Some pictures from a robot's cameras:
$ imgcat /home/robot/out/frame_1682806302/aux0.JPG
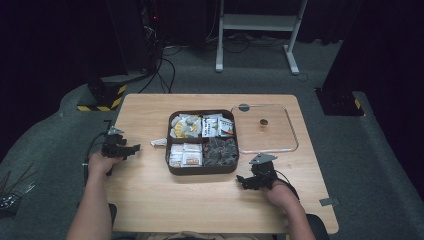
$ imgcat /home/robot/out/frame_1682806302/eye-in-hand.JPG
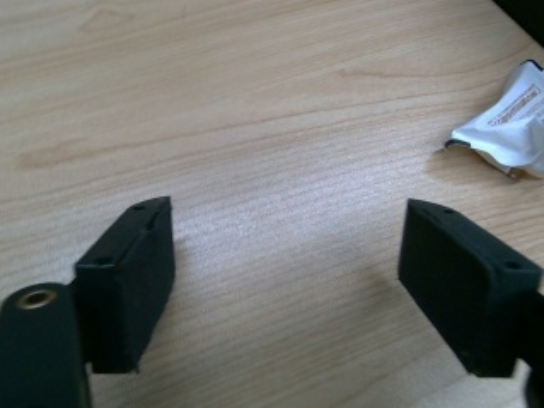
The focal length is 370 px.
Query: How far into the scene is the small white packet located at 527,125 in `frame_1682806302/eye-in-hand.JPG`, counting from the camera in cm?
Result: 12.1
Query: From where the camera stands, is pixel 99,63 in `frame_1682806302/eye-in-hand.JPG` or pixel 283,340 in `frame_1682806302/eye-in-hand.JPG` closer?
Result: pixel 283,340 in `frame_1682806302/eye-in-hand.JPG`
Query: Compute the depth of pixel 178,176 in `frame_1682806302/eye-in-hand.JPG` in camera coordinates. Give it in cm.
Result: 11.5
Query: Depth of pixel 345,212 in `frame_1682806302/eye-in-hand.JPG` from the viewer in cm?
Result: 11.7
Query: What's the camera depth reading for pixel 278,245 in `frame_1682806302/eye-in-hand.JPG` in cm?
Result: 10.9
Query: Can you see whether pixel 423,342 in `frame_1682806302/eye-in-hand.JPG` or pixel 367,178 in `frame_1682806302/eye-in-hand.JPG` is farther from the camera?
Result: pixel 367,178 in `frame_1682806302/eye-in-hand.JPG`
